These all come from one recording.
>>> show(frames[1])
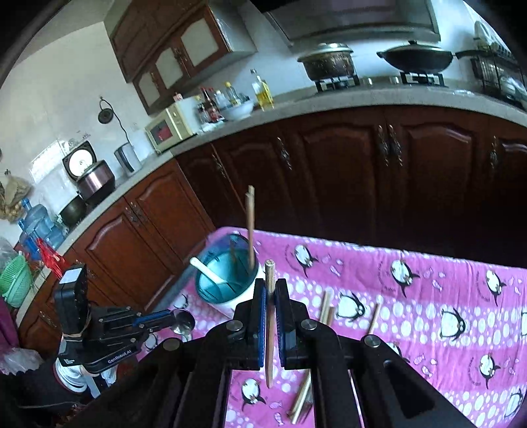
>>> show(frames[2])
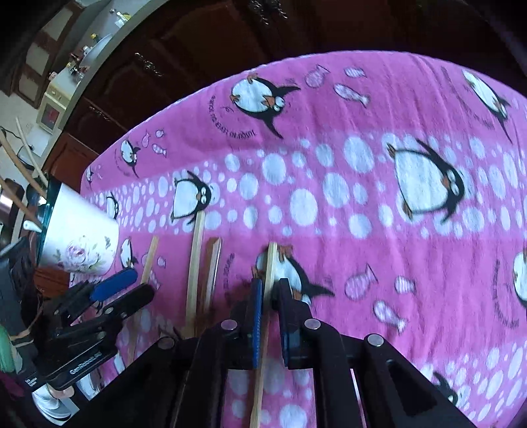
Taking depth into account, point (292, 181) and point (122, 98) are 0.89 m apart.
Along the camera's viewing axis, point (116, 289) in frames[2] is 0.17 m out.
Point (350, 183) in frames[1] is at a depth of 0.73 m.
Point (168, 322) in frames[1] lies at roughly 0.23 m from the camera.
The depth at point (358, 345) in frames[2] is 0.07 m.
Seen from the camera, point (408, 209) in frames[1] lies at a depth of 0.65 m.
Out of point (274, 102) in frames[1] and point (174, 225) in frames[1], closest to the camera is point (274, 102) in frames[1].
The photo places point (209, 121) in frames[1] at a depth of 1.16 m.
